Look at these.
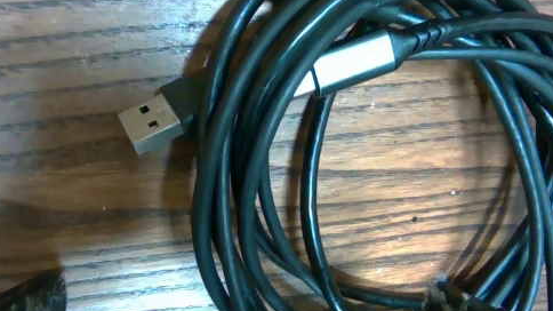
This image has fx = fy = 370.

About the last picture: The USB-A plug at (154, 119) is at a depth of 87 millimetres.
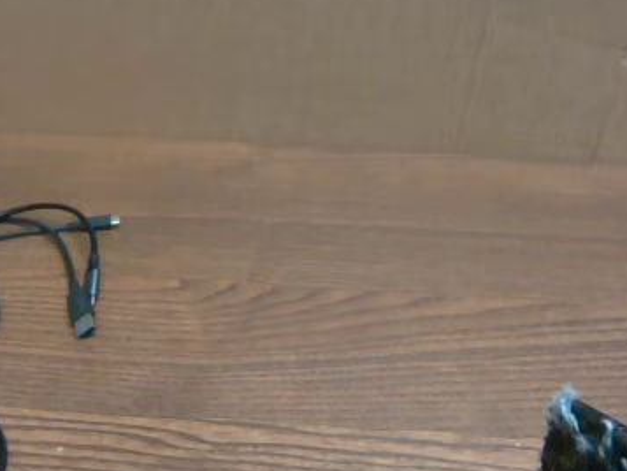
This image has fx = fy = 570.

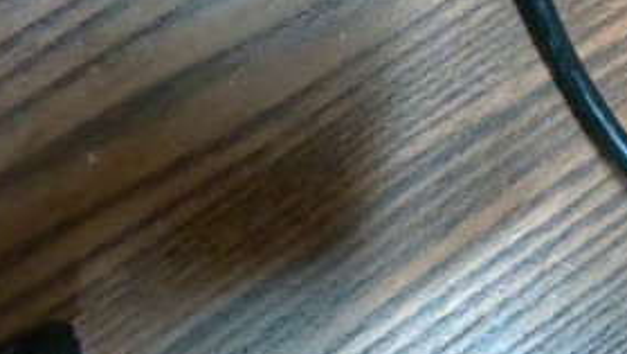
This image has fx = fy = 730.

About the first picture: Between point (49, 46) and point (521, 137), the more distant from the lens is point (521, 137).
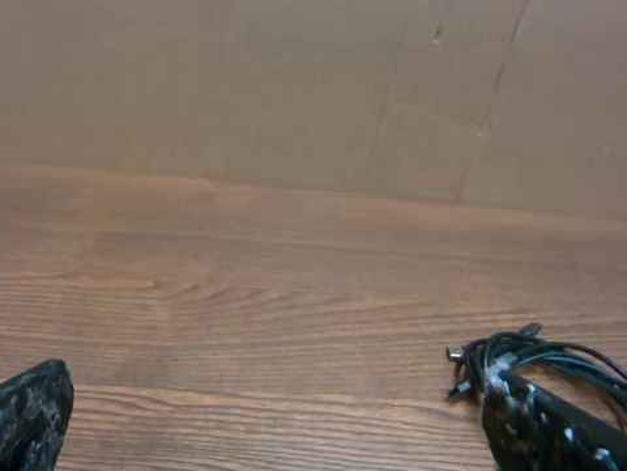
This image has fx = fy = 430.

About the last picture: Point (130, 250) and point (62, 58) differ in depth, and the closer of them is point (130, 250).
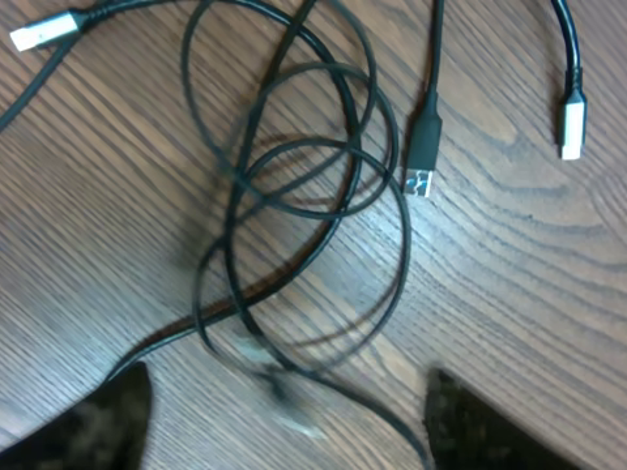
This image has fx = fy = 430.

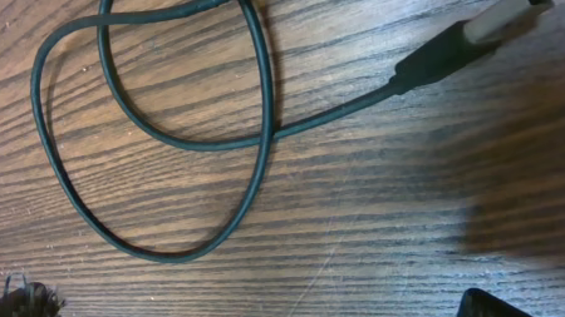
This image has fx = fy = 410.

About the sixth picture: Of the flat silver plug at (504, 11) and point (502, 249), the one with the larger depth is point (502, 249).
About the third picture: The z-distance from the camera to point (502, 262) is 126 millimetres.
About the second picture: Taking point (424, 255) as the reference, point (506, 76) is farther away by 135 millimetres.
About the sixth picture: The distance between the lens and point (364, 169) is 120 millimetres.
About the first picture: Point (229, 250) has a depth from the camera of 91 millimetres.
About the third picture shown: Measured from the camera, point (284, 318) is 122 millimetres away.
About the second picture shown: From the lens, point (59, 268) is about 404 millimetres away.
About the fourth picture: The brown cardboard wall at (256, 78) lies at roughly 548 millimetres from the camera.
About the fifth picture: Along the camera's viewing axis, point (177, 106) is 202 millimetres out.
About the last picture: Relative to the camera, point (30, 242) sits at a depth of 200 millimetres.
